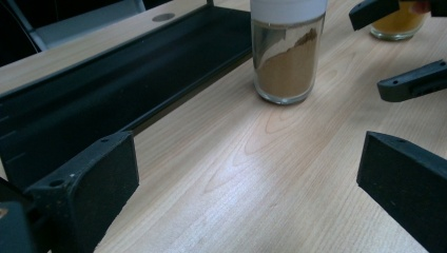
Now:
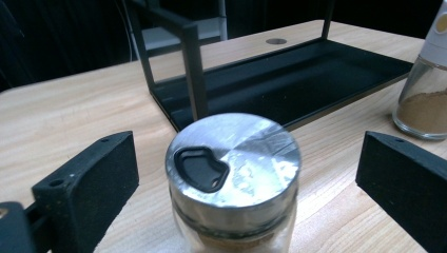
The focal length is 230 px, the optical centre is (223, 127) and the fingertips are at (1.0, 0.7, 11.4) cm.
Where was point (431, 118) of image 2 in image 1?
[279, 82]
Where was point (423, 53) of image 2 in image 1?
[254, 14]
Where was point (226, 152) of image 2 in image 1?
out of view
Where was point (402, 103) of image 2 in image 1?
[257, 71]
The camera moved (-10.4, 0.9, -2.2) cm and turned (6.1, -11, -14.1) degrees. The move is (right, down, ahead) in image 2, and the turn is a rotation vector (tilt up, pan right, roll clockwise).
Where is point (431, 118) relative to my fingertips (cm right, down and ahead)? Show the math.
Same point in image 1: (279, 82)
Lens distortion: small
Without the rotation = (279, 82) rotated by (-6.1, 11, 14.1) degrees = (334, 126)
Shift in x = 334 - 431 = -97 px
Pixels from centre = 334 - 223 = 111 px
Depth = (focal length * move right - pixels from centre * move ahead) / shift = (230 * (-10.4) - 111 * (-2.2)) / (-97) = (-2392 - (-244.2)) / (-97) = -2147.8 / (-97) = 22.1 cm
Right of the camera ≈ 20.3 cm
Down from the camera ≈ -0.8 cm
Offset = (right, down, depth) - fingertips = (20.3, -0.8, 22.1) - (1.0, 0.7, 11.4) = (19.3, -1.5, 10.7) cm
Between the fingers? no
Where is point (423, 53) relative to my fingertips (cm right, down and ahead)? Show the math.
Same point in image 1: (254, 14)
Lens distortion: small
Without the rotation = (254, 14) rotated by (-6.1, 11, 14.1) degrees = (322, 54)
Shift in x = 322 - 423 = -101 px
Pixels from centre = 322 - 223 = 99 px
Depth = (focal length * move right - pixels from centre * move ahead) / shift = (230 * (-10.4) - 99 * (-2.2)) / (-101) = (-2392 - (-217.8)) / (-101) = -2174.2 / (-101) = 21.5 cm
Right of the camera ≈ 18.9 cm
Down from the camera ≈ -7.0 cm
Offset = (right, down, depth) - fingertips = (18.9, -7.0, 21.5) - (1.0, 0.7, 11.4) = (17.9, -7.7, 10.1) cm
Between the fingers? no
